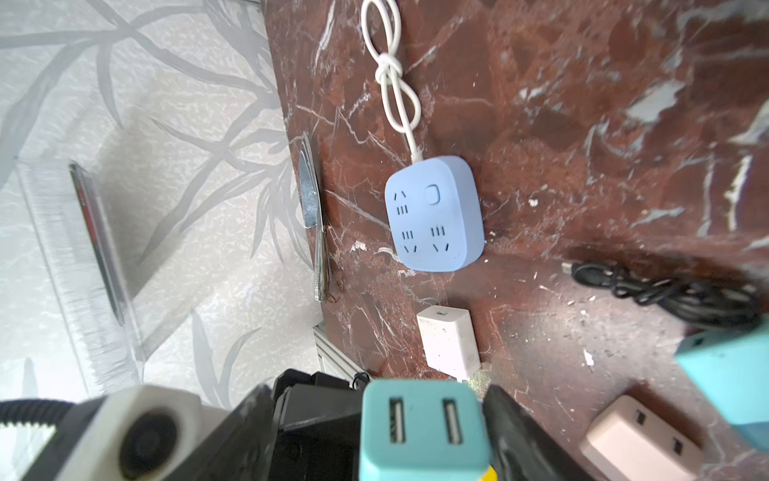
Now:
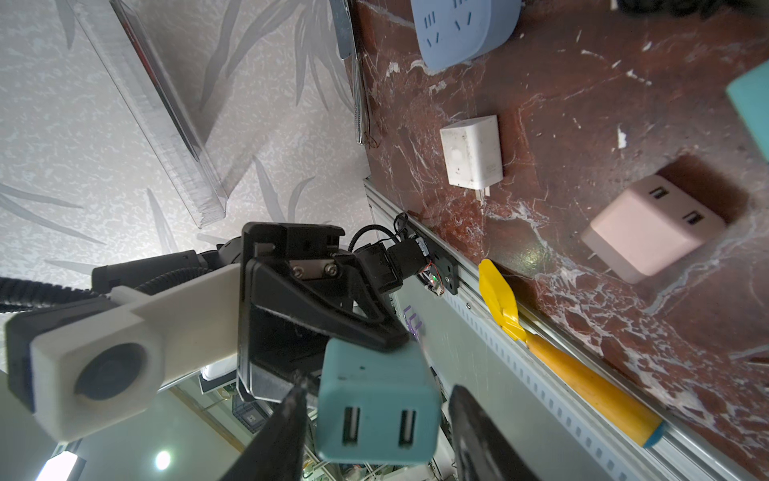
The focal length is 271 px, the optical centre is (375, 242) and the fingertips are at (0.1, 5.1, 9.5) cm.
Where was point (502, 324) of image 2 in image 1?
out of view
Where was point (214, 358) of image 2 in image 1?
out of view
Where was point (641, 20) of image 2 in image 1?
[586, 286]
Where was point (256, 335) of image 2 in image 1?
out of view
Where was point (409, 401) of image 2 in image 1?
out of view
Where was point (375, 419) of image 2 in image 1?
out of view
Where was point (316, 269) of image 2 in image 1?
out of view
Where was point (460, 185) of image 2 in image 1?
[442, 371]
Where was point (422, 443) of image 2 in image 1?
out of view
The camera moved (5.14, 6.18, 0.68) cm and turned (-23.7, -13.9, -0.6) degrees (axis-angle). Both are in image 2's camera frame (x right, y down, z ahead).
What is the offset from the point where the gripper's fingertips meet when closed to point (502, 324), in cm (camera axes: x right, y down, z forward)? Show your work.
Match in image 1: out of view, so can't triangulate
Depth: about 31.6 cm
Right of the camera: about 14.9 cm
Down from the camera: about 8.9 cm
From the fingertips = (right, down, depth) - fingertips = (14.9, 8.9, 31.6) - (0.1, 5.1, 9.5) = (14.8, 3.8, 22.1) cm
Would closing now pinch that exact spot? no
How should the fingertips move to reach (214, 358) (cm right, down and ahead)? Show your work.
Match in image 1: out of view, so can't triangulate
Depth: about 14.4 cm
Right of the camera: about -8.6 cm
Down from the camera: about 5.8 cm
From the fingertips = (right, down, depth) - fingertips = (-8.6, 5.8, 14.4) - (0.1, 5.1, 9.5) = (-8.7, 0.7, 4.9) cm
Would closing now pinch that exact spot? no
